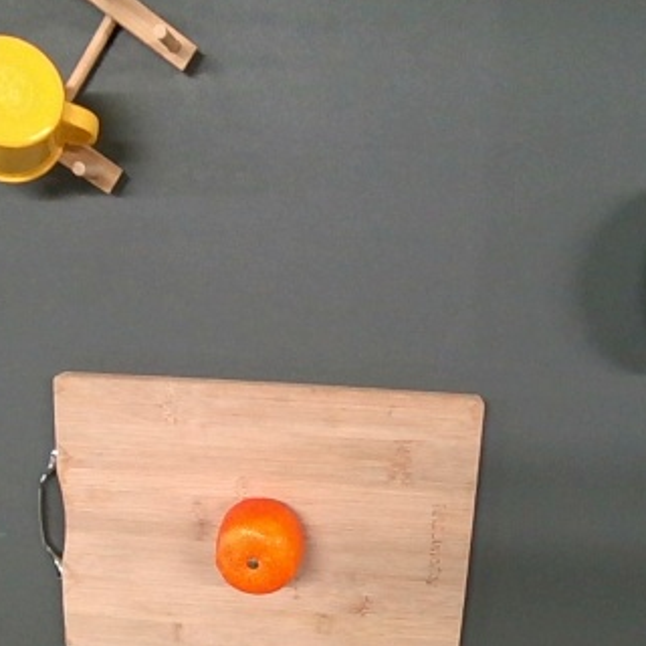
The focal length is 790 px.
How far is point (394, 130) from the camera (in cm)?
55.5
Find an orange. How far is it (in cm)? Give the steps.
Pixel: (263, 535)
Opposite edges: (260, 499), (260, 592)
Span in the image = 592 - 499 = 93 px
Actual span ≈ 6.9 cm
Distance from the camera = focal length × actual span / span in the image = 790 × 6.9 / 93 = 58.6 cm
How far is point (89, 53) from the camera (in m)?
0.549
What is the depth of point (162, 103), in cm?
56.3
